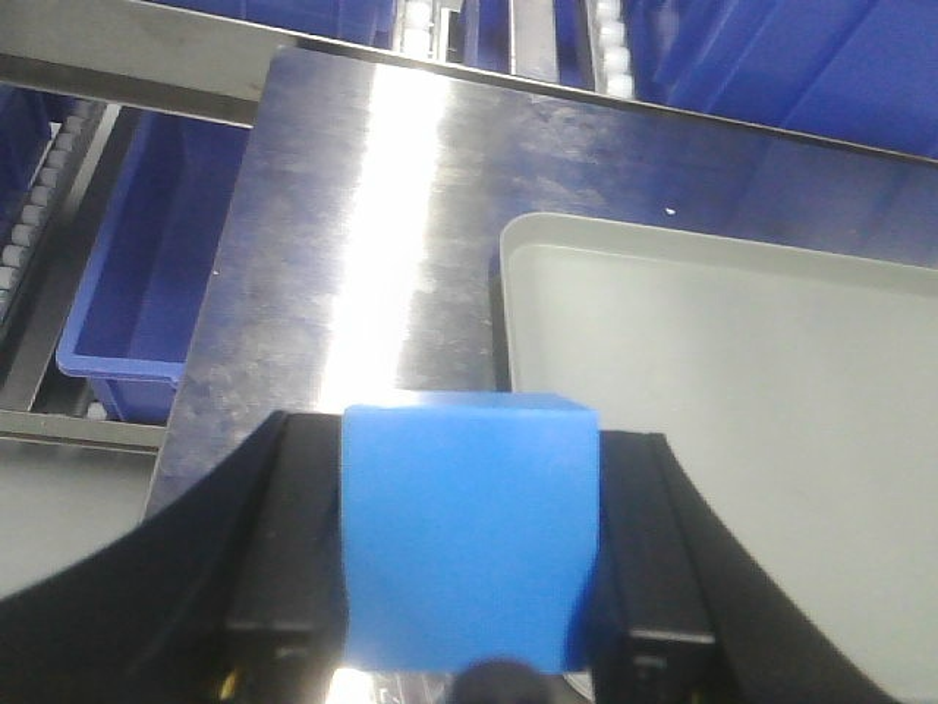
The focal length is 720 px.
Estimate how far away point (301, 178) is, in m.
0.399
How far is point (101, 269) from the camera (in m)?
0.814
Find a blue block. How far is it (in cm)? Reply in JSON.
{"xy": [471, 490], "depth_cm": 9.6}
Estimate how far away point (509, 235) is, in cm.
38.2
